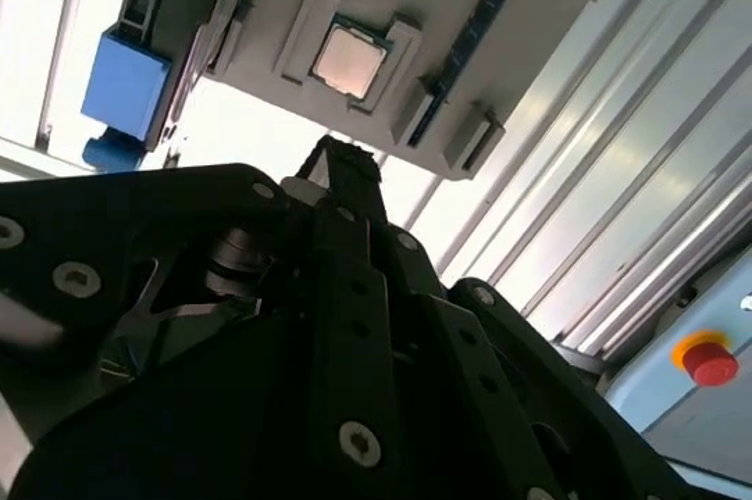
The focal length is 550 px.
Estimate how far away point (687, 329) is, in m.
0.368
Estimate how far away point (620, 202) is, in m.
0.360
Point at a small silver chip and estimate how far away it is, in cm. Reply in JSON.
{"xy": [349, 63], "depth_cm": 29.9}
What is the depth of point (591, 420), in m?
0.094
